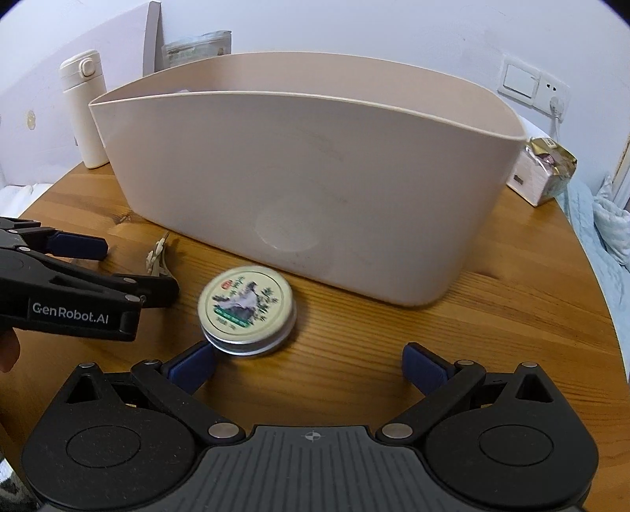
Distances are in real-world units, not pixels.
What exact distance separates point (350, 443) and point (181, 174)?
0.156 m

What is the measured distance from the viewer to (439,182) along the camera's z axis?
3.87 inches

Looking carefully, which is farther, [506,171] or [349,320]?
[349,320]

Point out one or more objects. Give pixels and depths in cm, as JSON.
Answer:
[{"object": "clip", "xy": [156, 258], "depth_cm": 19.2}, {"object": "gold packet", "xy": [545, 171], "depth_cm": 24.6}, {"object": "tin", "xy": [247, 309], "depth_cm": 15.0}]

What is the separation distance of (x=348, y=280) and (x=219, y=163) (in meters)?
0.094

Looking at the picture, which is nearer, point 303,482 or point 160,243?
point 303,482

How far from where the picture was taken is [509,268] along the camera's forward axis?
20.5 centimetres

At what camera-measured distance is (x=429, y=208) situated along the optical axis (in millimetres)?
109

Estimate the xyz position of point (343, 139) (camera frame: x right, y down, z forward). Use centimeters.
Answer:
(1.1, -5.0, 9.9)

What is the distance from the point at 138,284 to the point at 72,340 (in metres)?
0.086

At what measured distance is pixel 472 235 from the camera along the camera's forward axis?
125mm

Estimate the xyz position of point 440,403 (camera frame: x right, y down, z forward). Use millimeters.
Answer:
(33, 33, 67)

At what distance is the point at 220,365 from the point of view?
0.149 meters

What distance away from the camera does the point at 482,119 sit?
18.6 centimetres

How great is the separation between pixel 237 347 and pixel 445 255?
111 millimetres

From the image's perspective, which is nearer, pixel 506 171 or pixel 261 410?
pixel 506 171

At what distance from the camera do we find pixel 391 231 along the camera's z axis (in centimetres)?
12.6

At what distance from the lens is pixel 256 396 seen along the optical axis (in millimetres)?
139
